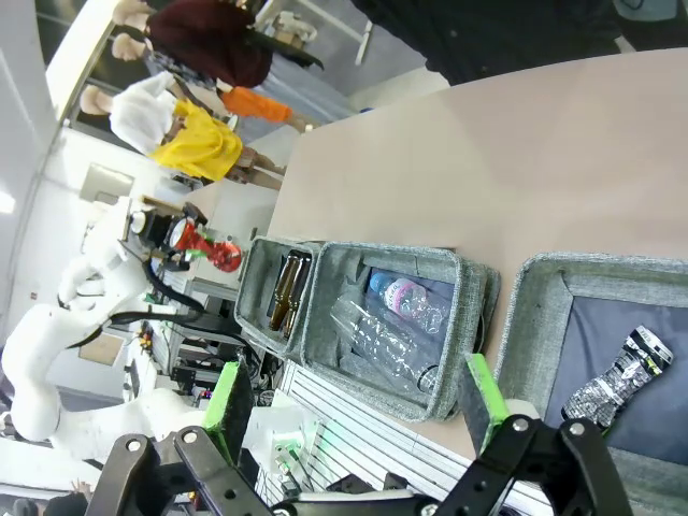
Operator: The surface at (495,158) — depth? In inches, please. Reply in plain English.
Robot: The estimated depth of the surface at (495,158) from the camera is 21.9 inches.
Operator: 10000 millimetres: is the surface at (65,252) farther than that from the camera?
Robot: nope
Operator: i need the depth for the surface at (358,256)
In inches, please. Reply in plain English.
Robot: In camera coordinates, the surface at (358,256) has a depth of 27.0 inches.
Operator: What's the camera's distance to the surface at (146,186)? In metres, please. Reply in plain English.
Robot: Measured from the camera, the surface at (146,186) is 5.166 metres away.
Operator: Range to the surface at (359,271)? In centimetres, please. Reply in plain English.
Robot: The distance from the camera to the surface at (359,271) is 70.2 centimetres.
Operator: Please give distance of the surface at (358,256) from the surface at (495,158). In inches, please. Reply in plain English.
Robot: The distance of the surface at (358,256) from the surface at (495,158) is about 11.3 inches.
